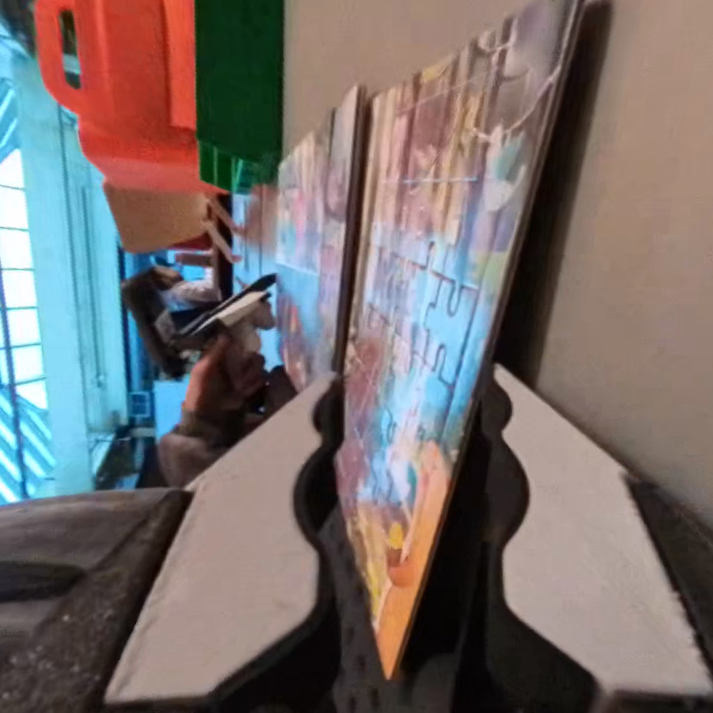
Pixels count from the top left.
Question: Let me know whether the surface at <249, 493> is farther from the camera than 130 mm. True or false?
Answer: false

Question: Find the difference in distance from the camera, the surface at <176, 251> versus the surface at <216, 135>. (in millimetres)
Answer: Along the viewing axis, the surface at <176, 251> lies beyond the surface at <216, 135> by 2721 mm.

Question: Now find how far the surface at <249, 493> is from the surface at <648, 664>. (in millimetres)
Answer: The distance of the surface at <648, 664> from the surface at <249, 493> is about 66 mm.

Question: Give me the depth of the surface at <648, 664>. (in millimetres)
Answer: Seen from the camera, the surface at <648, 664> lies at a depth of 57 mm.

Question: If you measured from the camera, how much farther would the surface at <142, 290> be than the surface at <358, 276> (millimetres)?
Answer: The distance from the camera to the surface at <142, 290> minus the distance to the surface at <358, 276> comes out to 364 mm.

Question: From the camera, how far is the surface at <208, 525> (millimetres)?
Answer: From the viewpoint of this photo, the surface at <208, 525> is 86 mm away.

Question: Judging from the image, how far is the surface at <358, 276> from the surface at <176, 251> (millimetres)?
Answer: The estimated distance from the surface at <176, 251> to the surface at <358, 276> is 3331 mm.

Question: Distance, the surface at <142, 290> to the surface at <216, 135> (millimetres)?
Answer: A string stretched from the surface at <142, 290> to the surface at <216, 135> would measure 211 mm.

